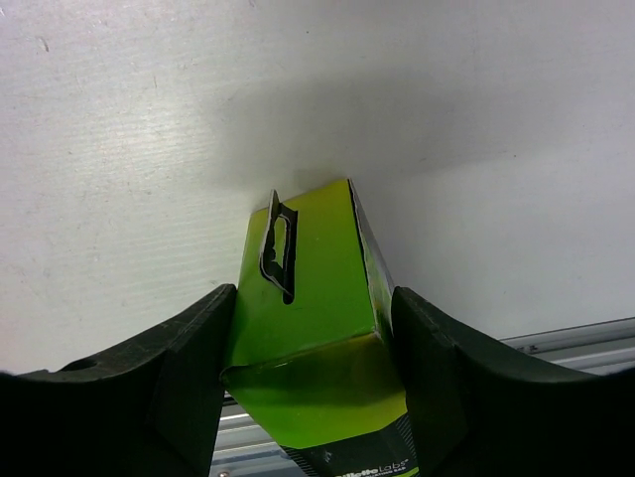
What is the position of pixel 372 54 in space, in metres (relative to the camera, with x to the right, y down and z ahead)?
(0.024, -0.076, 0.161)

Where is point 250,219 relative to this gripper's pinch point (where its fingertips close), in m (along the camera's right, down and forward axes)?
(-0.030, -0.028, 0.048)

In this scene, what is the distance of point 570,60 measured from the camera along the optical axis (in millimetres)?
170

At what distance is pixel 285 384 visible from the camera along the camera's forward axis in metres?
0.117

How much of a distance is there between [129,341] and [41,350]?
20.1 centimetres

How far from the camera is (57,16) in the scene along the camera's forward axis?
144mm

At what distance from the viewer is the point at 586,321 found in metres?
0.272

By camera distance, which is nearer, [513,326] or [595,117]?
[595,117]

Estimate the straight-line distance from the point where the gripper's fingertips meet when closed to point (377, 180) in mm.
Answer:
73

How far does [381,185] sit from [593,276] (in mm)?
162

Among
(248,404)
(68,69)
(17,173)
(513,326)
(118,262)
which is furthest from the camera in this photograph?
(513,326)

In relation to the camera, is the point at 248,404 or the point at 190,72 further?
the point at 190,72

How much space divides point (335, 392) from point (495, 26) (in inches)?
6.16

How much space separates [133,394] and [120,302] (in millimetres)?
175

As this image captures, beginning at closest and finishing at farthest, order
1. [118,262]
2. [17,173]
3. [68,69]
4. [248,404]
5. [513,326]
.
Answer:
[248,404], [68,69], [17,173], [118,262], [513,326]

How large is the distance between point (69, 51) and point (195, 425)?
5.74 inches

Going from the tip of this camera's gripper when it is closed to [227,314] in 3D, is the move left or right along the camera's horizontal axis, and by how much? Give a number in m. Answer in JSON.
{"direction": "left", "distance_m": 0.027}

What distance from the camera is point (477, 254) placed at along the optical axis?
0.749ft

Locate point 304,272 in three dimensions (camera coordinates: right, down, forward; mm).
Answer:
(-4, 12, 137)

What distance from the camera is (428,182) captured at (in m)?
0.198

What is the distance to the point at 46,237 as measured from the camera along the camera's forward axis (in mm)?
194

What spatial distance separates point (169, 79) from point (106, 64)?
0.024m

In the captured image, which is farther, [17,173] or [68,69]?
[17,173]

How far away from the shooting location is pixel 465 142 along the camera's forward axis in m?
0.188

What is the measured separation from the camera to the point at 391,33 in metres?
0.158

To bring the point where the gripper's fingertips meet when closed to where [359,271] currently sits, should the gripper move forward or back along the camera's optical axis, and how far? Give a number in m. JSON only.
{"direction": "back", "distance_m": 0.023}

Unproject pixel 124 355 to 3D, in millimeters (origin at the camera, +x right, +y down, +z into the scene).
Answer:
(-39, 24, 79)
